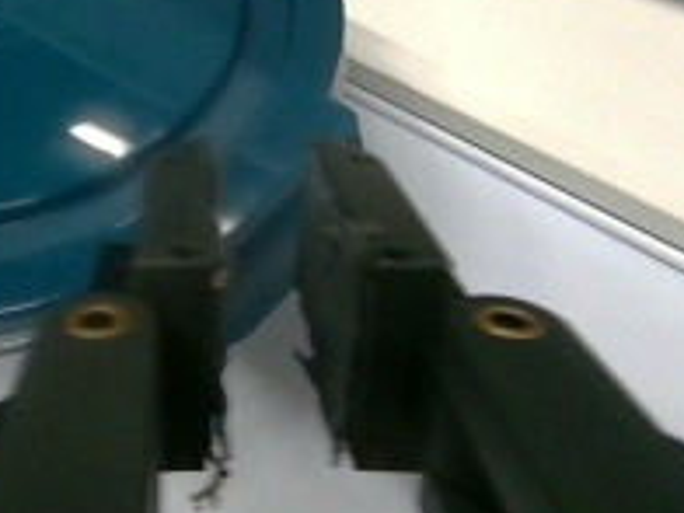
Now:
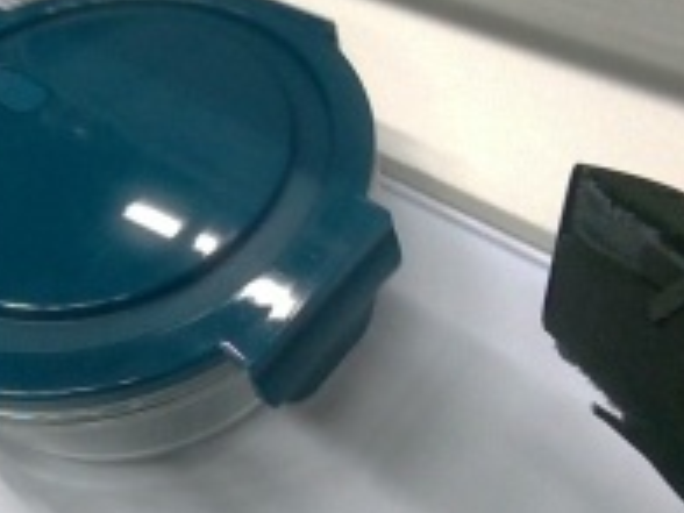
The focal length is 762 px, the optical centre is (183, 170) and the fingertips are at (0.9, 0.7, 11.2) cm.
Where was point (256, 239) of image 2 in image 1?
[188, 138]
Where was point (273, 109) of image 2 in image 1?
out of view
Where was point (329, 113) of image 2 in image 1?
out of view
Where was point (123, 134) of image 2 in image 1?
[35, 14]
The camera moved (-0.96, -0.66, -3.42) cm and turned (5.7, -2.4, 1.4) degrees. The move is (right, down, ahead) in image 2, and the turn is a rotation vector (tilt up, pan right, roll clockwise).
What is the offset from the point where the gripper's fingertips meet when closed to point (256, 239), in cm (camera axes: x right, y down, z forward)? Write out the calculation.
In image 1: (188, 138)
Lens distortion: small
Corrected for the turn = (188, 138) rotated by (-5.7, 2.4, -1.4) degrees = (220, 213)
Disparity in x = 220 − 256 = -36 px
Pixels from centre = 220 − 183 = 37 px
Depth = (focal length × move right − pixels from centre × move ahead) ÷ disparity = (762 × (-0.96) − 37 × (-3.42)) ÷ (-36) = (-731.52 − (-126.54)) ÷ (-36) = -604.98 ÷ (-36) = 16.8 cm
Right of the camera = (x − centre x) × depth ÷ focal length = (256 − 183) × 16.8 ÷ 762 = 1.6 cm
Down from the camera = (y − centre y) × depth ÷ focal length = (239 − 170) × 16.8 ÷ 762 = 1.5 cm
From the fingertips = (right, down, depth) − fingertips = (1.6, 1.5, 16.8) − (0.9, 0.7, 11.2) = (0.7, 0.8, 5.6) cm
Between the fingers? no
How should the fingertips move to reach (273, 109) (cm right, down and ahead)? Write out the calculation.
In image 1: out of view, so can't triangulate
Depth by eye ≈ 19.7 cm
Right of the camera = (x − centre x) × depth ÷ focal length = (273 − 183) × 19.7 ÷ 762 = 2.3 cm
Down from the camera = (y − centre y) × depth ÷ focal length = (109 − 170) × 19.7 ÷ 762 = -1.6 cm
From the fingertips = (right, down, depth) − fingertips = (2.3, -1.6, 19.7) − (0.9, 0.7, 11.2) = (1.4, -2.3, 8.5) cm
Between the fingers? no
